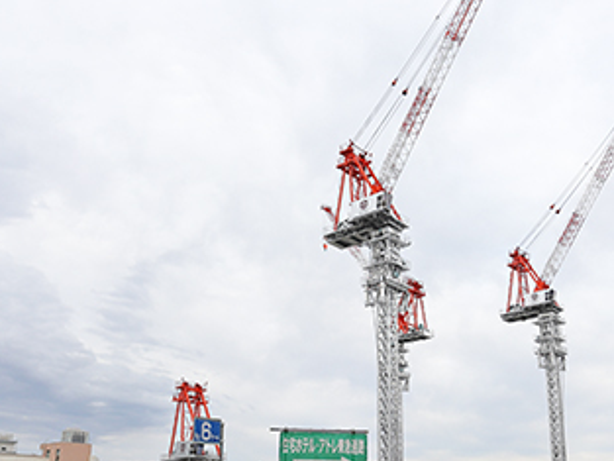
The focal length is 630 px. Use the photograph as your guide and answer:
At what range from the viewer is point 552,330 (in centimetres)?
6637

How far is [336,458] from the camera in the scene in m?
28.8

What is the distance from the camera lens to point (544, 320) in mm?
67385

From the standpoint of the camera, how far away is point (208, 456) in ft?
245

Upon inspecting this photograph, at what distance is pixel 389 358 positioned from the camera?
46590 mm

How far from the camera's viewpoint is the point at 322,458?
28.8 meters

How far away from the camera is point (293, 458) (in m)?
28.7

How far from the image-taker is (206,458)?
236ft

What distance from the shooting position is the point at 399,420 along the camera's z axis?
53337 mm
